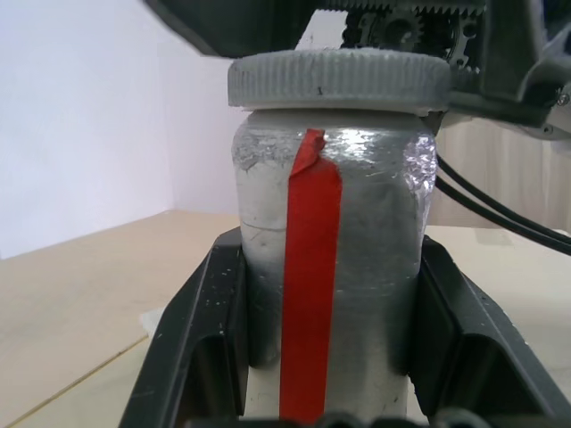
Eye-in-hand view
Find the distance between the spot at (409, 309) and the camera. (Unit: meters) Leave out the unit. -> 0.072
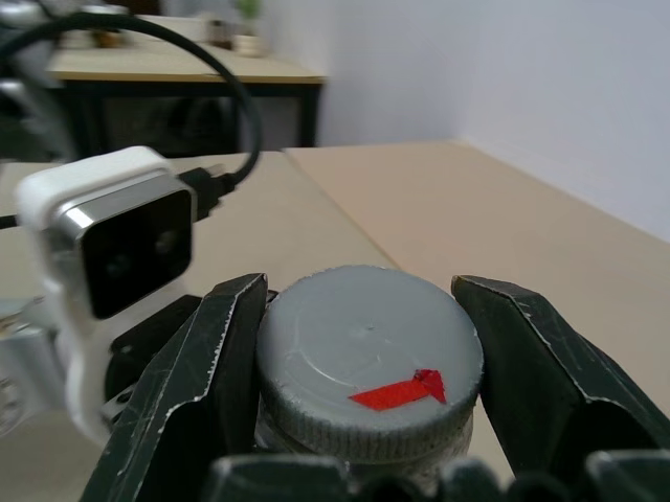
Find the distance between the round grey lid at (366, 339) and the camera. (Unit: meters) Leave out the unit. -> 0.078
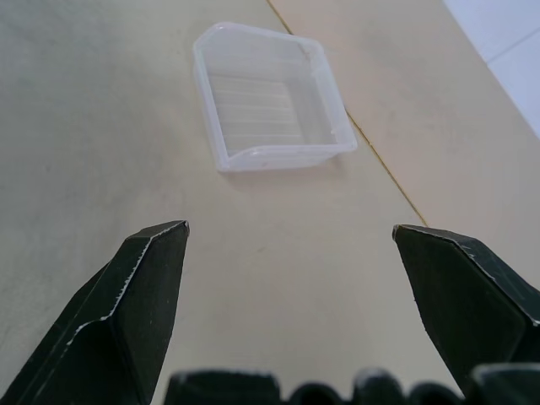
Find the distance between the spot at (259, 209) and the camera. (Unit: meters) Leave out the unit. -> 0.238
